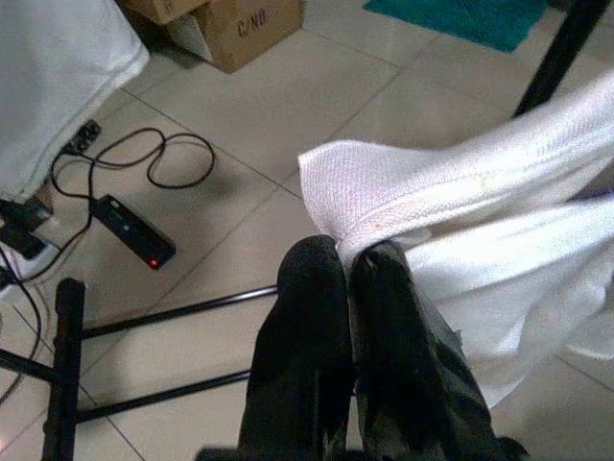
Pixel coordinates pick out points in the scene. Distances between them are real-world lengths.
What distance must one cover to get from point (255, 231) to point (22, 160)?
49.8 cm

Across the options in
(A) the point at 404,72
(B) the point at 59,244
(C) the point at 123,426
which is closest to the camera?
(C) the point at 123,426

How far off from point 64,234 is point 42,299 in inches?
6.02

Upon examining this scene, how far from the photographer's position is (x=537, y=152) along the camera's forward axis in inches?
3.26

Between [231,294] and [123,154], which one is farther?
[123,154]

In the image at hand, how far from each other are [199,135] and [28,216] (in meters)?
0.430

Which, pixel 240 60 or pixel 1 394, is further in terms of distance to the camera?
pixel 240 60

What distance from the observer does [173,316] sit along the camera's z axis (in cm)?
76.8

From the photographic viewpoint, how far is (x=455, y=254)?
0.096 meters

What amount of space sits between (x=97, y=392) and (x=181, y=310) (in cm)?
20.4

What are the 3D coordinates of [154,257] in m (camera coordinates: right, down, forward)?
(-0.325, 0.055, 0.813)

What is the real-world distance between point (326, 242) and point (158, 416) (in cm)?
75.0

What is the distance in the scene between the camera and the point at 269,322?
69mm

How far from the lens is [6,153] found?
1.294ft

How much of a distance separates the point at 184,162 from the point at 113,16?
594mm

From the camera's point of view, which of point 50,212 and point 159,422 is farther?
point 50,212

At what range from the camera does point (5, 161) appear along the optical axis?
39.7 cm

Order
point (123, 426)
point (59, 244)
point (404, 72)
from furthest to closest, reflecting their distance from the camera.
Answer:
1. point (404, 72)
2. point (59, 244)
3. point (123, 426)

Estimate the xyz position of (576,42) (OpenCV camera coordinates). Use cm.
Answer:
(23.0, -16.4, 33.5)

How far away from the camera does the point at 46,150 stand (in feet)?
1.412

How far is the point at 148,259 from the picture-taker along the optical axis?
2.666 ft

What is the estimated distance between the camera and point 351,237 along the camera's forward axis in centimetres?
8.1

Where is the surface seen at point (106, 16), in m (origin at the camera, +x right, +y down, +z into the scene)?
(-0.204, -0.215, 0.386)
